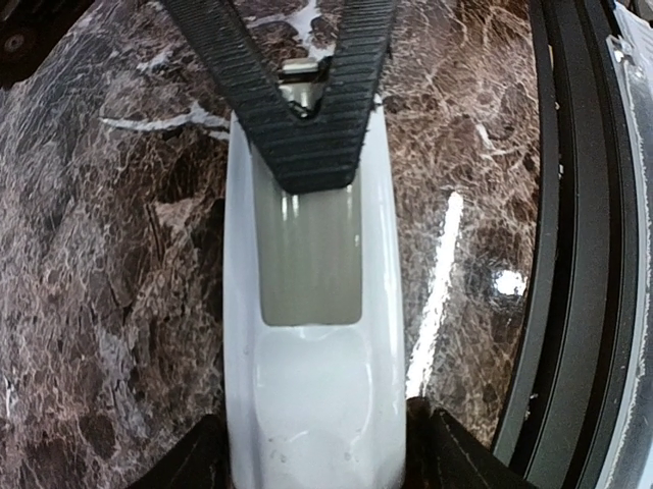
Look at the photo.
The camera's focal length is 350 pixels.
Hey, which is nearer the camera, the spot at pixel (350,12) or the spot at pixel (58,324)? the spot at pixel (350,12)
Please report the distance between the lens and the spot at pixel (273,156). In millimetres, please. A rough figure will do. 68 millimeters
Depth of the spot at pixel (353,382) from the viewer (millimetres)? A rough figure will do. 81 millimeters
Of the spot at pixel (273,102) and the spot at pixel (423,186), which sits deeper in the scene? the spot at pixel (423,186)
